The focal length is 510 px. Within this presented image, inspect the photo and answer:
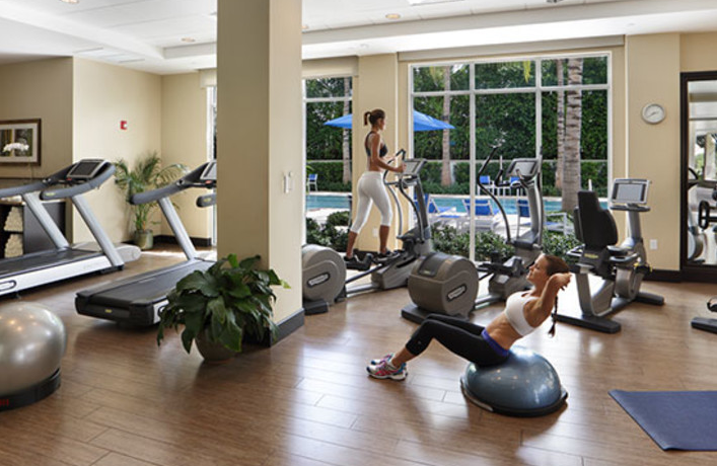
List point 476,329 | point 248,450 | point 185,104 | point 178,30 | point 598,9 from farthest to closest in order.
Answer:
point 185,104 > point 178,30 > point 598,9 > point 476,329 > point 248,450

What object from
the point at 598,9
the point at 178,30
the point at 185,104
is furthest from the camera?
the point at 185,104

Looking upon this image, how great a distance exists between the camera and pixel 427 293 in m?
4.23

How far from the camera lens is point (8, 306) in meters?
2.81

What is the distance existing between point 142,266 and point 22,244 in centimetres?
151

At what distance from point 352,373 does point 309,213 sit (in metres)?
4.87

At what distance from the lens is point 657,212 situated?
19.4 feet

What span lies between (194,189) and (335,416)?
6.35m

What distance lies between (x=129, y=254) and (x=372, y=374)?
472 cm

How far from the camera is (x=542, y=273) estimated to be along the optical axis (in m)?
2.60

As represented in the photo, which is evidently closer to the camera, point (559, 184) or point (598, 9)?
point (598, 9)

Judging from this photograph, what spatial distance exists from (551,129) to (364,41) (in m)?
2.63

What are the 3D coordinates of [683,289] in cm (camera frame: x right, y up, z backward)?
(353, -61, -554)

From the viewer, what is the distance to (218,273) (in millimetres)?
3359

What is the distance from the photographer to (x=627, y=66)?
19.3 ft

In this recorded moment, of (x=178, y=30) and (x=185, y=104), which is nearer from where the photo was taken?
(x=178, y=30)

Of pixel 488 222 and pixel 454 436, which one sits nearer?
pixel 454 436

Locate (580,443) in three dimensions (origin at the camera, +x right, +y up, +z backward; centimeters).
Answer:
(103, -98, -238)

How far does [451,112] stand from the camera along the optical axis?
22.7 ft

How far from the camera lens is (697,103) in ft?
19.0

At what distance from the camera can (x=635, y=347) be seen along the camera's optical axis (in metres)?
3.68

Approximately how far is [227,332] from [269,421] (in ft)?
2.16

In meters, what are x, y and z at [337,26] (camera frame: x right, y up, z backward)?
(-0.25, 2.48, -6.12)
